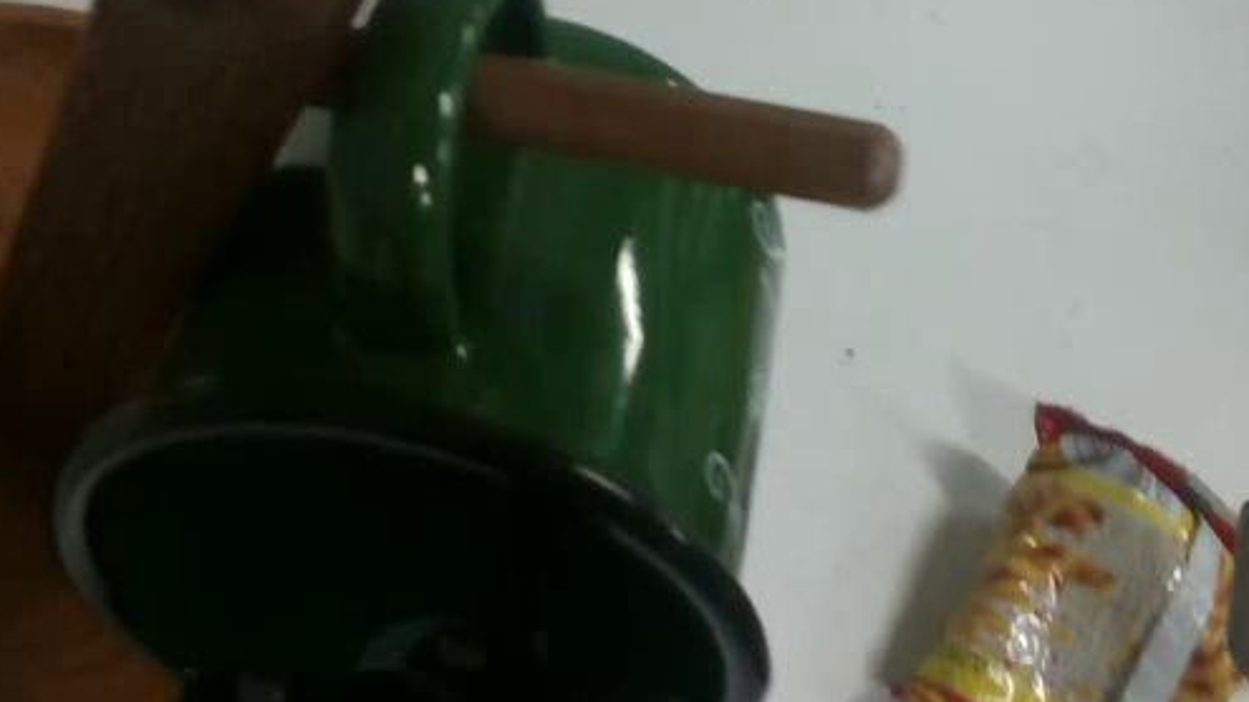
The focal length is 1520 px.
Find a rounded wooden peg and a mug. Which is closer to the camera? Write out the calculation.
Rounded wooden peg: at (680, 132), depth ≈ 15.8 cm
Mug: at (576, 294), depth ≈ 18.2 cm
Depths: 15.8 < 18.2
Answer: rounded wooden peg
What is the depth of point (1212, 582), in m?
0.339
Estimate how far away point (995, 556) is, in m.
0.347
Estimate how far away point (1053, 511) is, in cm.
34.6
